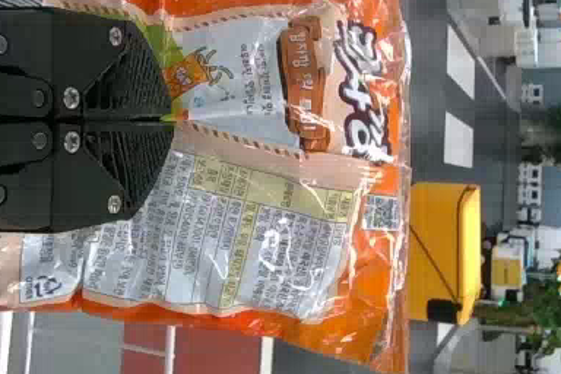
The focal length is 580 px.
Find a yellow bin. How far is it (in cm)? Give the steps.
Location: (443, 272)
Opposite edges: (444, 183), (444, 320)
Apparent size = 320 - 183 = 137 px
True size ≈ 74.5 cm
Distance from the camera = focal length * true size / apparent size = 580 * 74.5 / 137 = 315.4 cm
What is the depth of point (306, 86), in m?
0.190
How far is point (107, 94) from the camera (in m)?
0.142
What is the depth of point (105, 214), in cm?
14.0
